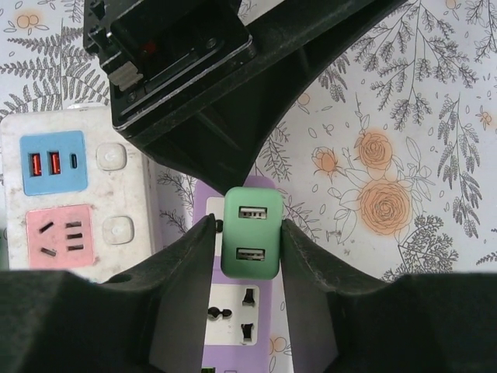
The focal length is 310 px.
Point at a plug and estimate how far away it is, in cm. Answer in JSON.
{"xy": [252, 209], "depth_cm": 13.3}
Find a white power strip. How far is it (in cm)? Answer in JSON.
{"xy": [81, 192], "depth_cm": 17.0}
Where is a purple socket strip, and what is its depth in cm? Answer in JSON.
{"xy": [228, 359], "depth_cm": 17.1}
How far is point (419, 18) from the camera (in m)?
0.239
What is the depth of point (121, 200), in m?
0.172
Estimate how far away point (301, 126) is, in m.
0.220
